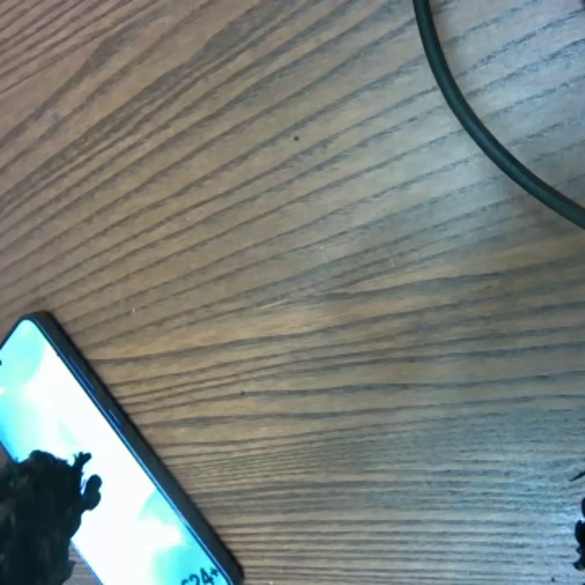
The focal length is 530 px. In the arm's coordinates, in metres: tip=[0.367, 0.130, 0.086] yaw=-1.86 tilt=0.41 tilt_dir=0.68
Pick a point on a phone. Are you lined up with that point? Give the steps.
Phone: at (145, 541)
Where the gripper would land: (431, 340)
Offset right in the image: about -0.124 m
Offset up in the image: about -0.108 m
Image right, in the arm's axes = (cos(yaw), sin(yaw)) = (cos(-1.86), sin(-1.86)) = (-0.285, -0.958)
Image up, in the arm's axes = (-sin(yaw), cos(yaw)) = (0.958, -0.285)
Move = offset right * image right + offset up * image up = -0.124 * (-0.285, -0.958) + (-0.108) * (0.958, -0.285) = (-0.068, 0.150) m
New position = tip + move = (0.367, 0.130) + (-0.068, 0.150) = (0.299, 0.280) m
Distance to move = sqrt((-0.068)^2 + 0.150^2) = 0.165 m
Lined up (within 0.02 m)? 0.165 >= 0.02, so no
